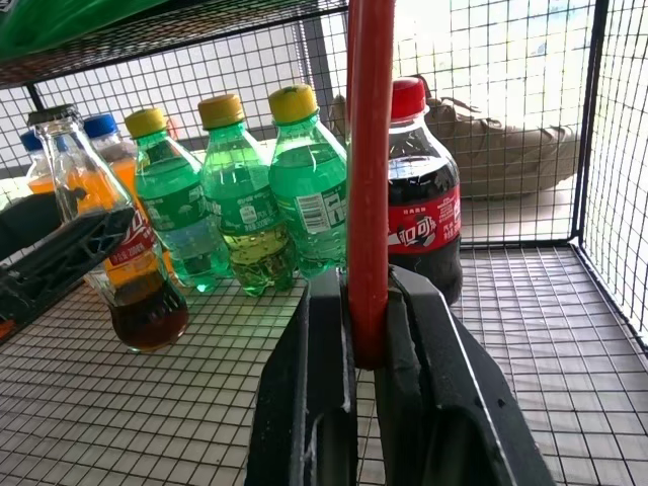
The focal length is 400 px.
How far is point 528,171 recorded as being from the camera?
1.318 ft

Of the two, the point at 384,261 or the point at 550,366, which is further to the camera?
the point at 550,366

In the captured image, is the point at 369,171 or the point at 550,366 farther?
the point at 550,366

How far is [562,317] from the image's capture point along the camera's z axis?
0.256 m

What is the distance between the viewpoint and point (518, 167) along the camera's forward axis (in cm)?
40.2

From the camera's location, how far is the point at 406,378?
6.2 cm

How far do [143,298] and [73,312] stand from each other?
141 millimetres

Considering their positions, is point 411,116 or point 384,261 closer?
point 384,261

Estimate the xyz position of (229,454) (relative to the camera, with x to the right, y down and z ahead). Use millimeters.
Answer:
(-49, 115, 215)

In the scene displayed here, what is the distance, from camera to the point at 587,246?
0.310m

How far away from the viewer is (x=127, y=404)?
262 millimetres

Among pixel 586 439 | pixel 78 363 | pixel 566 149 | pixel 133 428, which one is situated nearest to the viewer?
pixel 586 439

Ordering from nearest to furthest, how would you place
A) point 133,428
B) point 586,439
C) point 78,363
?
point 586,439, point 133,428, point 78,363

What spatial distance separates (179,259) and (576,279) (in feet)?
1.035

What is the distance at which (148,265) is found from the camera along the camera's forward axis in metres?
0.290

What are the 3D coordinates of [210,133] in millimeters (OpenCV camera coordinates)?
(-82, -80, 296)

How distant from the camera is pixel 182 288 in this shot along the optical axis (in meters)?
0.380

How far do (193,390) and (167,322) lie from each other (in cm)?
6.1

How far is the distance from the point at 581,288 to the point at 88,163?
34.1 cm

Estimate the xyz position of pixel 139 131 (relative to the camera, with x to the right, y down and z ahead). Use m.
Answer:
(-0.143, -0.087, 0.314)

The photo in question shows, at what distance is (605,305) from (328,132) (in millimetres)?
215

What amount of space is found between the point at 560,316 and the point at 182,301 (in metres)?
0.272

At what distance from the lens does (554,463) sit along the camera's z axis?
18.0cm
